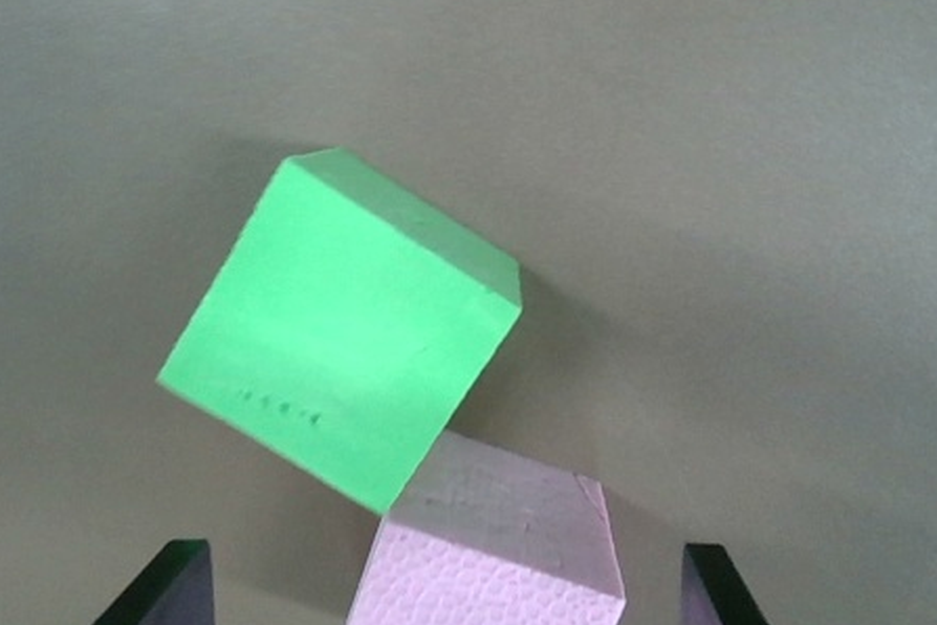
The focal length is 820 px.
Lining up with the green block at <353, 315> — what's the left/right and up/down move for the gripper, in inches? Just the number. Count left and down as positive.
Answer:
(0.8, -2.1)
Is the green block at <353, 315> still farther away than 0.3 in along the line the tool tip is pointing?
Answer:
Yep.
Please report the up or down distance, in the wrist camera image, between the gripper's pointing line and the pink block at <487, 605>. I need it in inches. Just the number. Positive means down.
Answer:
0.6
How far is the pink block at <487, 605> beyond where the jaws currently end, along the gripper axis, in inches? Just the number.
Answer:
0.9
